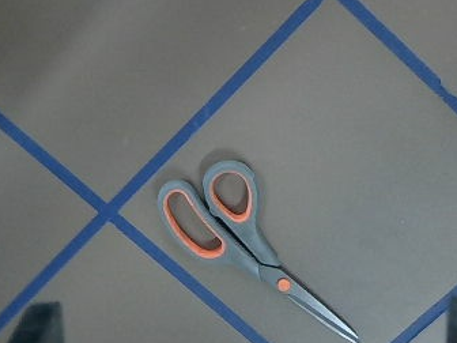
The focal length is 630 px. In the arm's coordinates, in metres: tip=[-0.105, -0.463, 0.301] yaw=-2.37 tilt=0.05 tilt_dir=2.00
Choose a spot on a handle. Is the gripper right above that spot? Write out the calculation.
Handle: pixel (226, 249)
Where the gripper would land: (230, 103)
Gap right in the image ~ -0.005 m
Gap up in the image ~ -0.111 m
Image right, in the arm's axes = (cos(yaw), sin(yaw)) = (cos(-2.37), sin(-2.37)) = (-0.717, -0.697)
Image up, in the arm's axes = (-sin(yaw), cos(yaw)) = (0.697, -0.717)
Move = gap right * image right + gap up * image up = -0.005 * (-0.717, -0.697) + (-0.111) * (0.697, -0.717) = (-0.074, 0.083) m
Target = tip + move = (-0.105, -0.463) + (-0.074, 0.083) = (-0.179, -0.380) m
Distance to move = sqrt((-0.074)**2 + 0.083**2) = 0.111 m
Lined up (within 0.02 m)? 0.111 >= 0.02, so no
